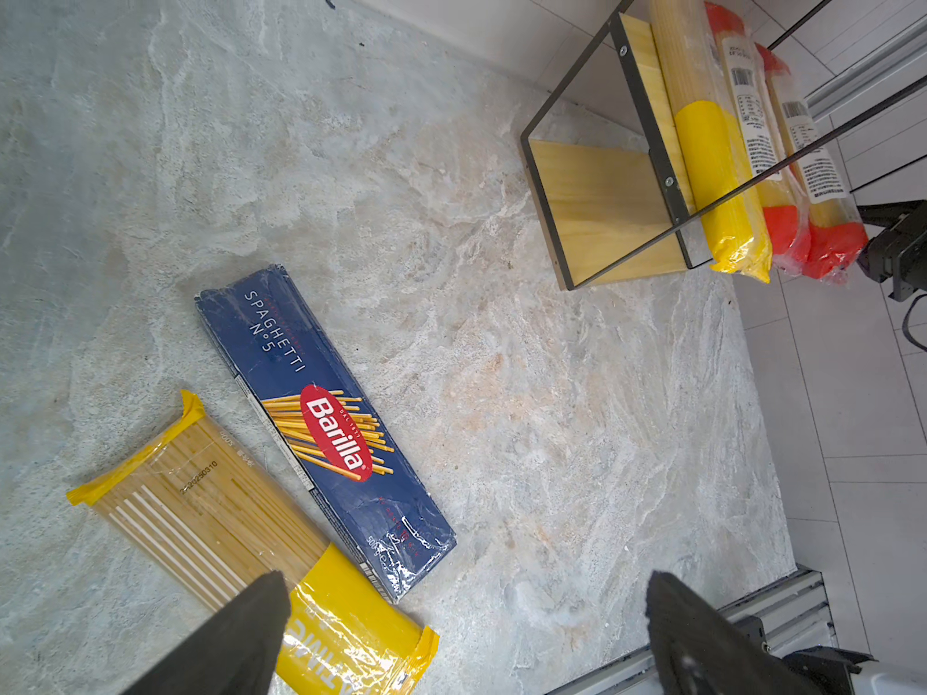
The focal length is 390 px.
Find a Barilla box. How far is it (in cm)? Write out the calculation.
Pixel: (294, 377)
Endpoints: (234, 283), (423, 576)
Size in the image = √((423 − 234)² + (576 − 283)²) = 349 px
Real size ≈ 26.8 cm
Distance from the camera = focal length × real size / size in the image = 390 × 26.8 / 349 = 29.9 cm
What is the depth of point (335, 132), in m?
0.410
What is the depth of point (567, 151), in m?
0.591
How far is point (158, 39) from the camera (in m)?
0.342
